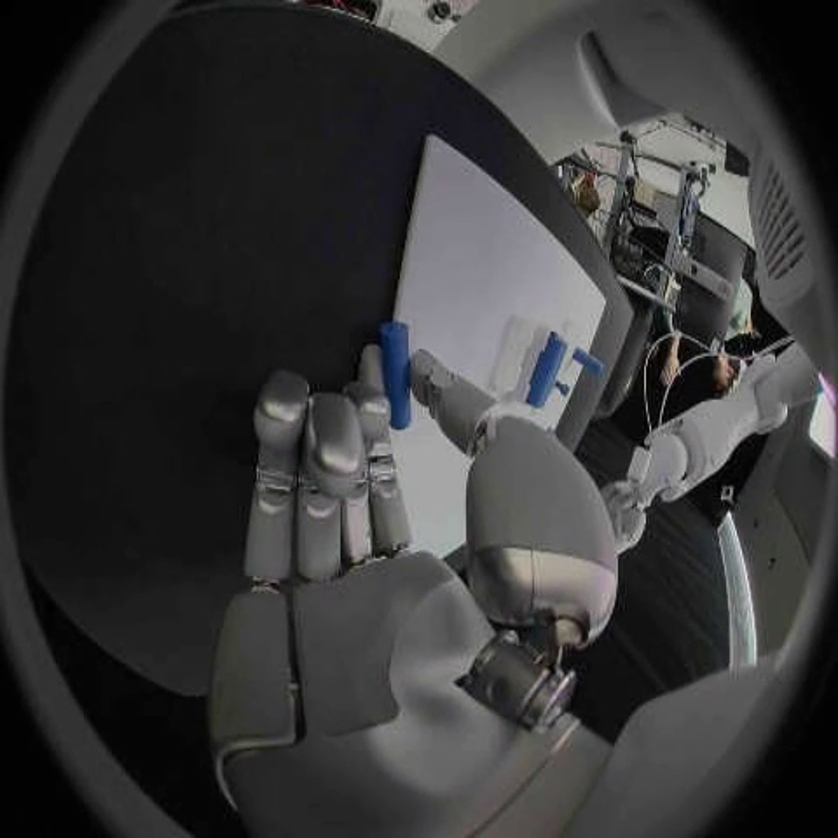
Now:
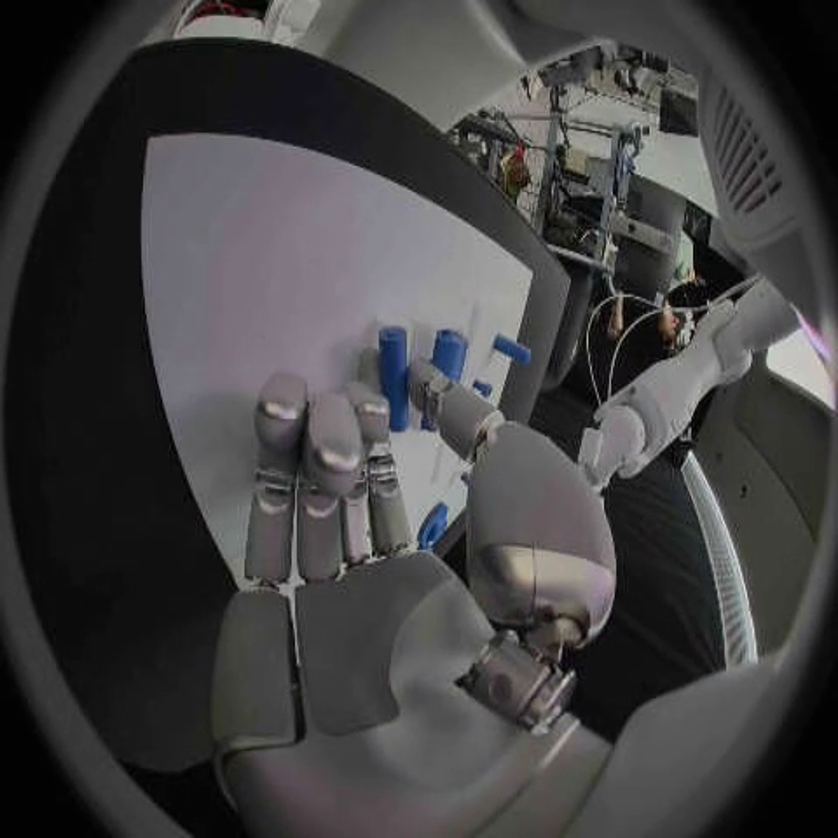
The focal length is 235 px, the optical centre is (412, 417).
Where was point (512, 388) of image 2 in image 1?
[573, 404]
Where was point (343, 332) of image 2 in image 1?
[496, 314]
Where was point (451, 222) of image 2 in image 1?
[561, 253]
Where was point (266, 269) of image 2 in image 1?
[470, 256]
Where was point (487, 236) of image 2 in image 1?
[580, 266]
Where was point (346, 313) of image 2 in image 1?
[500, 301]
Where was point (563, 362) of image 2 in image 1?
[616, 394]
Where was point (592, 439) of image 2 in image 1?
[642, 458]
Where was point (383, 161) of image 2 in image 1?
[532, 203]
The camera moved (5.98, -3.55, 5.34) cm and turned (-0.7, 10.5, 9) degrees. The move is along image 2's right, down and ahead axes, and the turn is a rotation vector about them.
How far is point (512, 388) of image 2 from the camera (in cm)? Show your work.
Same point in image 1: (573, 404)
Lens distortion: too large to triangulate
Estimated depth ≈ 41.4 cm
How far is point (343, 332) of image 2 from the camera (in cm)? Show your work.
Same point in image 1: (496, 314)
Lens distortion: too large to triangulate
Estimated depth ≈ 12.1 cm
